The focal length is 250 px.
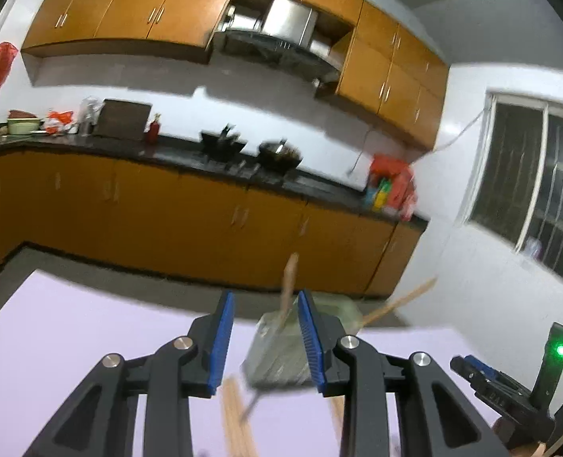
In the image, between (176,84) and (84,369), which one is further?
(176,84)

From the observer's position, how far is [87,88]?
122.5 centimetres

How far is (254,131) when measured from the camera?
70.73 inches

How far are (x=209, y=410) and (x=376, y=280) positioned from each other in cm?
195.5

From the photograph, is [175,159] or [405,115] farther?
[405,115]

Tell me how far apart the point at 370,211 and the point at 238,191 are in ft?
3.080

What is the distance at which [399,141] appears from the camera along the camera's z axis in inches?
85.56

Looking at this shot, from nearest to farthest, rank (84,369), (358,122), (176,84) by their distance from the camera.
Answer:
(84,369), (176,84), (358,122)

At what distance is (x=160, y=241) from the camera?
1.324 m

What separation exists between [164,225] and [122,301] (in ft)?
3.343

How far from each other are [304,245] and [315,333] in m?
1.542

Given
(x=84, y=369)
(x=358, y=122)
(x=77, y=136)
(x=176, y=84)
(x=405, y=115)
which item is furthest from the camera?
(x=358, y=122)

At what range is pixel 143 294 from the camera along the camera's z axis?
1.240m

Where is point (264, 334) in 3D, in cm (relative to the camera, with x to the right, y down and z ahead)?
(-2.0, 13.1, 28.0)

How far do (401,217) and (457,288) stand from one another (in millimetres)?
760

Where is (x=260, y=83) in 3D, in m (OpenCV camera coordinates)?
(-0.149, -1.141, 1.669)

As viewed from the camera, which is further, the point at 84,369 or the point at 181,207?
the point at 181,207

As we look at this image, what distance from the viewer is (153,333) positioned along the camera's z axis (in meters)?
0.334

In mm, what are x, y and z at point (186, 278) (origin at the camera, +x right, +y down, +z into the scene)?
(-618, 325, 1484)

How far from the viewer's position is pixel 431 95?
1696 mm

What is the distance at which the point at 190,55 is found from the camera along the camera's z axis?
1.315 m

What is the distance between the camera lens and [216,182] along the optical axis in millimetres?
1299

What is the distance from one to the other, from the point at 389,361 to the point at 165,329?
1.277 feet
